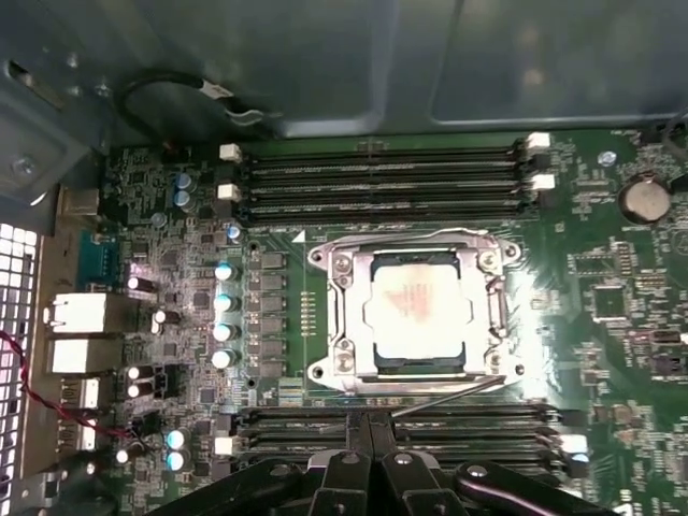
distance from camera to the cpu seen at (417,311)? ~19.9 centimeters.
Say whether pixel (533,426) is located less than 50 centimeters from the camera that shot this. Yes.
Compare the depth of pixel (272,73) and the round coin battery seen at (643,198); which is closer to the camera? Pixel (272,73).
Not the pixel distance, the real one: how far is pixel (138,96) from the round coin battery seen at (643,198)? ~23.6 centimeters.
